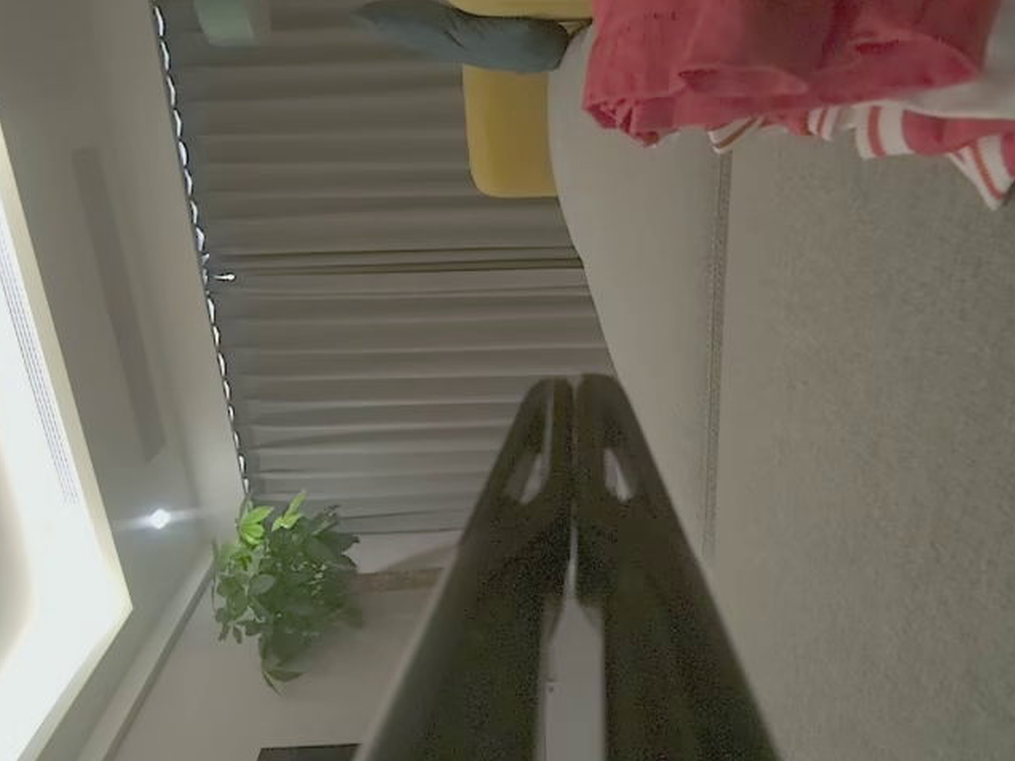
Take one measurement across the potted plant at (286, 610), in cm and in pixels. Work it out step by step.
True size ≈ 74.8 cm
Endpoints: (277, 508), (293, 677)
Apparent size = √((293 - 277)² + (677 - 508)²) = 170 px
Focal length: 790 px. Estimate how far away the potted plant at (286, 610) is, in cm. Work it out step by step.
Depth = focal length · true size / apparent size = 790 · 74.8 / 170 = 347.6 cm
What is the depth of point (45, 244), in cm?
312.8
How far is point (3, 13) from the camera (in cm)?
288.4
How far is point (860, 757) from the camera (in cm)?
27.1
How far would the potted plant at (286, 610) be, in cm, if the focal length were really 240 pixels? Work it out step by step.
Depth = focal length · true size / apparent size = 240 · 74.8 / 170 = 105.6 cm
